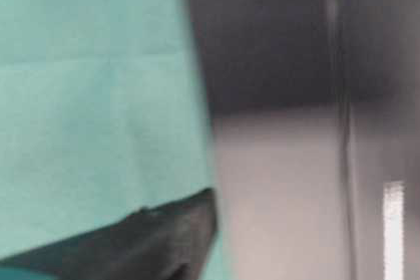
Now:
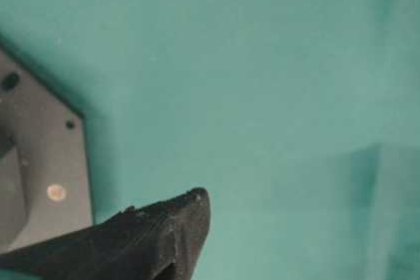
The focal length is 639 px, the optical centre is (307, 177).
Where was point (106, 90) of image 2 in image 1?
out of view
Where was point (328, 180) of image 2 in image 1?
out of view
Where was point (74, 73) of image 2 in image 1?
out of view
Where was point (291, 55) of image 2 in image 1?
out of view
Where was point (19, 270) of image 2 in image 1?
on the gripper
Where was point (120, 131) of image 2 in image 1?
out of view
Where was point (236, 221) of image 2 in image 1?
out of view
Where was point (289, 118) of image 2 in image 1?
out of view
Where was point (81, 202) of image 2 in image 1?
out of view
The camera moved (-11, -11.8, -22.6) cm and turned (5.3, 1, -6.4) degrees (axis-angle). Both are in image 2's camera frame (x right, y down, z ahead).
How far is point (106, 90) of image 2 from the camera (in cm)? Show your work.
In image 1: out of view, so can't triangulate
Estimated depth ≈ 38.3 cm
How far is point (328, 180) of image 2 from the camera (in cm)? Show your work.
In image 1: out of view, so can't triangulate
Estimated depth ≈ 41.6 cm
